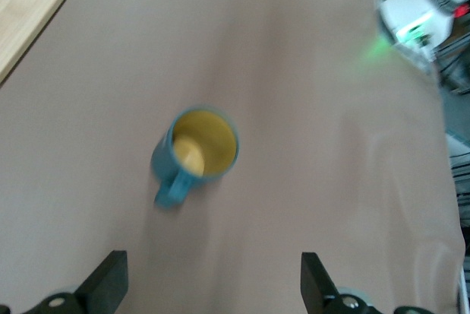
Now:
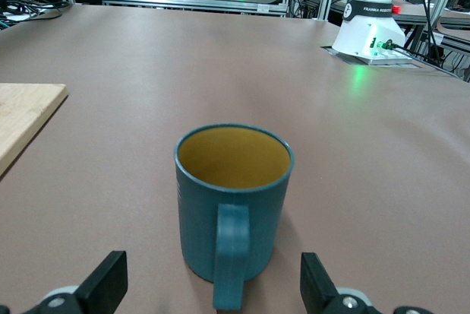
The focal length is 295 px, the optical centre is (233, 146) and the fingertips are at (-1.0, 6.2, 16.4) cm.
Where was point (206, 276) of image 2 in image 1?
[158, 179]
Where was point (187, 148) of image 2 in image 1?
[182, 116]
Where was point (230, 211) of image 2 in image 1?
[182, 179]
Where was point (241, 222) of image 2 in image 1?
[184, 188]
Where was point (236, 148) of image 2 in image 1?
[212, 125]
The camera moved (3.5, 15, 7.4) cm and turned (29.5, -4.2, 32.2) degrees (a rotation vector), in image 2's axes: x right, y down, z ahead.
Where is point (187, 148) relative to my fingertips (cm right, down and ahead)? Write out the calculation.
In image 1: (182, 116)
Lens distortion: small
With the camera's turn undone = (182, 116) rotated by (-29.5, 4.2, -32.2) degrees = (236, 297)
Disparity in y = 297 − 148 = 149 px
Pixels from centre = 297 − 146 = 151 px
Depth = (focal length × move down − pixels from centre × move ahead) / disparity = (295 × 15 − 151 × 7.4) / 149 = (4425 − 1117.4) / 149 = 3307.6 / 149 = 22.2 cm
Right of the camera = (x − centre x) × depth / focal length = (187 − 233) × 22.2 / 295 = -3.5 cm
Down from the camera = (y − centre y) × depth / focal length = (148 − 146) × 22.2 / 295 = 0.2 cm
Offset = (right, down, depth) − fingertips = (-3.5, 0.2, 22.2) − (-1.0, 6.2, 16.4) = (-2.5, -6.0, 5.8) cm
Would closing now pinch that exact spot? no
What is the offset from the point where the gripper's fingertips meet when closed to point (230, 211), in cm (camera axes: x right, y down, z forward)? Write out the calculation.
In image 1: (182, 179)
Lens distortion: small
With the camera's turn undone = (182, 179) rotated by (-29.5, 4.2, -32.2) degrees = (274, 373)
Disparity in y = 373 − 211 = 162 px
Pixels from centre = 373 − 146 = 227 px
Depth = (focal length × move down − pixels from centre × move ahead) / disparity = (295 × 15 − 227 × 7.4) / 162 = (4425 − 1679.8) / 162 = 2745.2 / 162 = 16.9 cm
Right of the camera = (x − centre x) × depth / focal length = (230 − 233) × 16.9 / 295 = -0.2 cm
Down from the camera = (y − centre y) × depth / focal length = (211 − 146) × 16.9 / 295 = 3.7 cm
Offset = (right, down, depth) − fingertips = (-0.2, 3.7, 16.9) − (-1.0, 6.2, 16.4) = (0.8, -2.5, 0.5) cm
Would closing now pinch that exact spot? no
